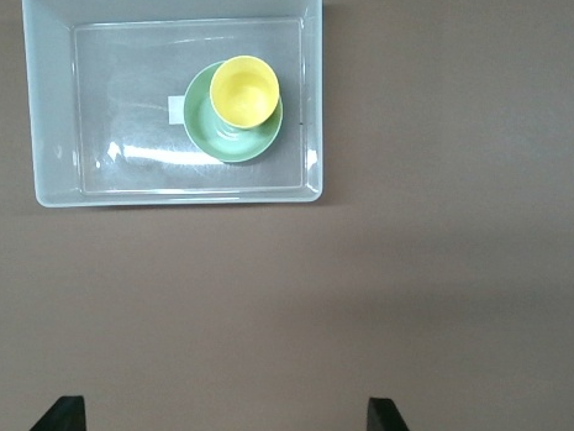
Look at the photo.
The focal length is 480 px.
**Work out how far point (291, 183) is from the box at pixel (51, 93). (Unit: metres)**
Straight-line distance, point (291, 183) to the box at pixel (51, 93): 0.31 meters.

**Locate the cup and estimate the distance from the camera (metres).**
(245, 90), 0.54 meters

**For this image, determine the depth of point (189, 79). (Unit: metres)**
Point (189, 79) lies at roughly 0.62 meters from the camera.

